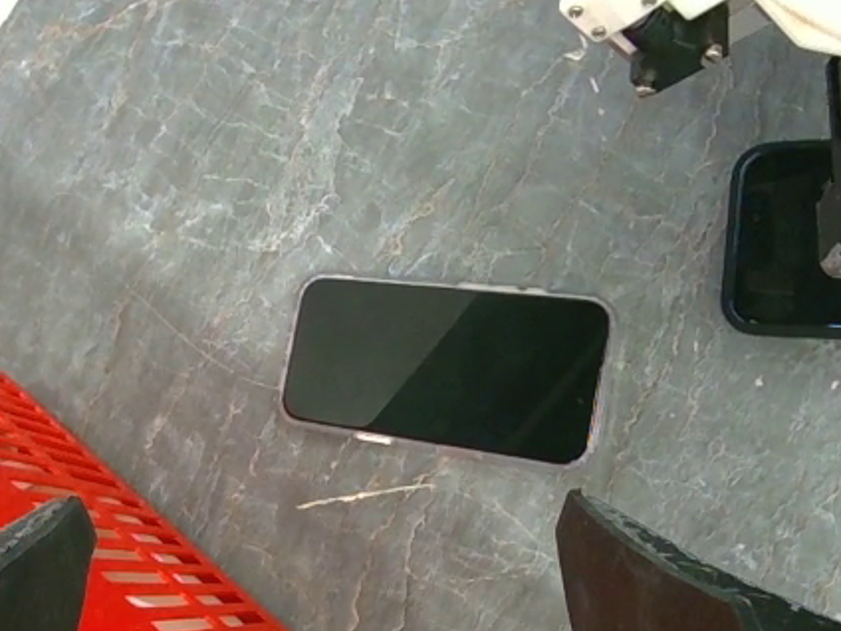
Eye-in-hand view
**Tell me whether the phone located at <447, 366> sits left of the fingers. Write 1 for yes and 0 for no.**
0

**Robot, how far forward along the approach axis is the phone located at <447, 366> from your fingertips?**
Still 7 inches.

